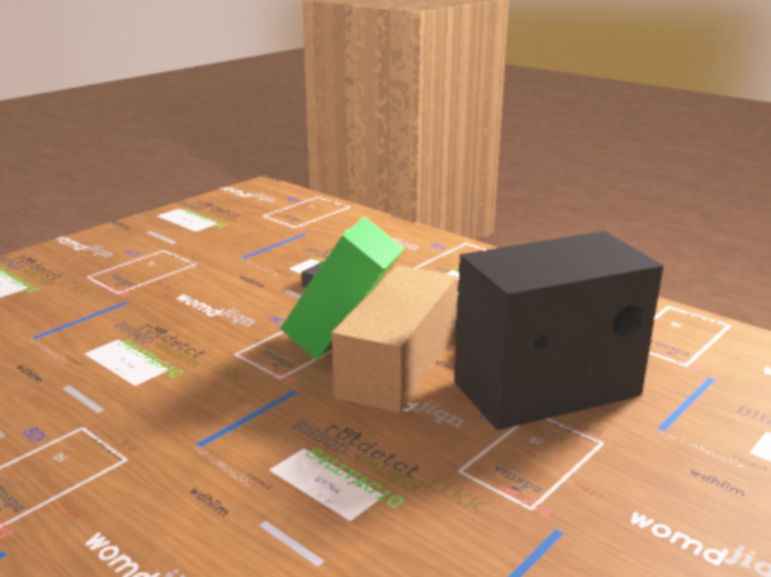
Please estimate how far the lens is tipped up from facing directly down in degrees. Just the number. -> 64
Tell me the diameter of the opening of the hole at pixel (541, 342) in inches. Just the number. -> 0.4
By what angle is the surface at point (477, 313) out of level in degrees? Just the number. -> 90
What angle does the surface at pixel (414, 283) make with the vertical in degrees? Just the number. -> 90
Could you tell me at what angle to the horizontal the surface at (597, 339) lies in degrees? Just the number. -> 90
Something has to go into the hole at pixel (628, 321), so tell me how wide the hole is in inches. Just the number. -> 1.0
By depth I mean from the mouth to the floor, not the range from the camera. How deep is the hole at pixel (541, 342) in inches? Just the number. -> 0.2
